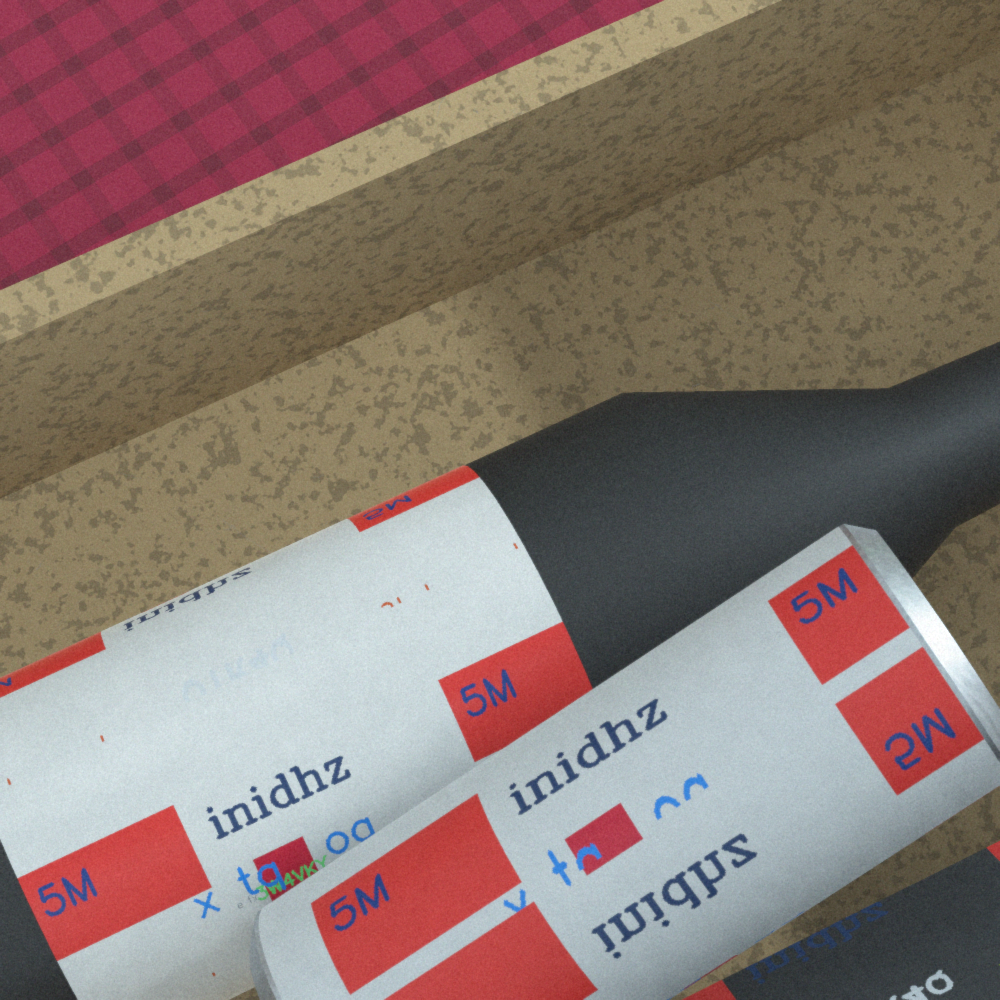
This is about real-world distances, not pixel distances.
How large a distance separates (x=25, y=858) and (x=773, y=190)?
0.782ft

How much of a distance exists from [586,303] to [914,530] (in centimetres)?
10.9

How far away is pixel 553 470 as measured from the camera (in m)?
0.48

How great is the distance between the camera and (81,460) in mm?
555

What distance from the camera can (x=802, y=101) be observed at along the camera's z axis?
22.08 inches

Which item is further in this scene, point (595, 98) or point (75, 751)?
point (595, 98)

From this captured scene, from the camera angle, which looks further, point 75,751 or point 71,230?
point 71,230

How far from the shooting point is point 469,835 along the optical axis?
426 millimetres

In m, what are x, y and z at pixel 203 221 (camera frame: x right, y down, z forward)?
(-0.059, -0.056, 0.495)

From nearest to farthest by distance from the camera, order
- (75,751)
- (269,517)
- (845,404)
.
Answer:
(75,751) < (845,404) < (269,517)

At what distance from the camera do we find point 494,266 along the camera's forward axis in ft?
1.85

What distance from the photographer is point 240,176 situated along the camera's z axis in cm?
58.2

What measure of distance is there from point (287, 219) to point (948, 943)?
19.0 cm

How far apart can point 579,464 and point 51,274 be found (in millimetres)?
112

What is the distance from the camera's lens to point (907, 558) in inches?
19.48

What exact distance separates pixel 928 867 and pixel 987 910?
0.219 ft

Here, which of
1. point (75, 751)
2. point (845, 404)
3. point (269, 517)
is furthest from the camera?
point (269, 517)

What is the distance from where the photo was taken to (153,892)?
0.45m

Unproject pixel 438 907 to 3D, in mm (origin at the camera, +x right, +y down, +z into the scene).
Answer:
(-10, 69, 422)

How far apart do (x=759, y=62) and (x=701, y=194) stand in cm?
5.0

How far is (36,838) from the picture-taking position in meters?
0.45

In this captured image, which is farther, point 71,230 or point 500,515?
point 71,230

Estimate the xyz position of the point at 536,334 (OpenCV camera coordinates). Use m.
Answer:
(0.008, -0.038, 0.565)
